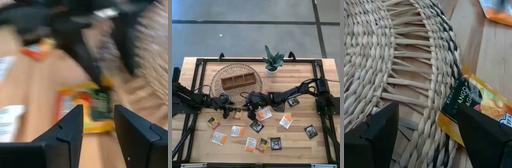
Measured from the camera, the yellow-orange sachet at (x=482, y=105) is 13.0 cm away.
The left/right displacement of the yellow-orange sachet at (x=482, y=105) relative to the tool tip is 4.6 cm right.
